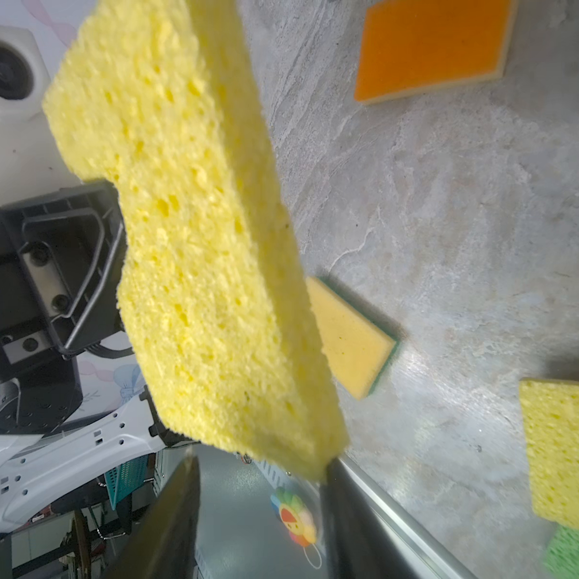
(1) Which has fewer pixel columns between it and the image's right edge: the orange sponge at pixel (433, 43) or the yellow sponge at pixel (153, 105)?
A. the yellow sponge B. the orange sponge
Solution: B. the orange sponge
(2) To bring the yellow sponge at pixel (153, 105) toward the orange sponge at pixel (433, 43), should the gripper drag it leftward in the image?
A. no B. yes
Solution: A. no
